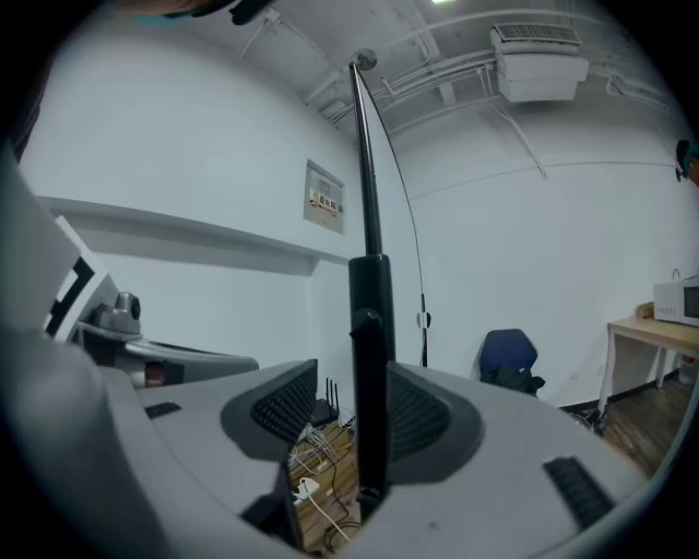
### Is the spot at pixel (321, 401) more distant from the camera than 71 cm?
Yes.

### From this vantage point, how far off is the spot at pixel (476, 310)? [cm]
Roughly 117.6 cm from the viewpoint.

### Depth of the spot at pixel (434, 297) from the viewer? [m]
I'd say 1.404 m.

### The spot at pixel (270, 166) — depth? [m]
Somewhere near 0.868 m.

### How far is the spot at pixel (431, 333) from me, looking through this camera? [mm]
The depth is 1373 mm.

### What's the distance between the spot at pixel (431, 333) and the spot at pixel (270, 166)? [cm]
181.3 cm

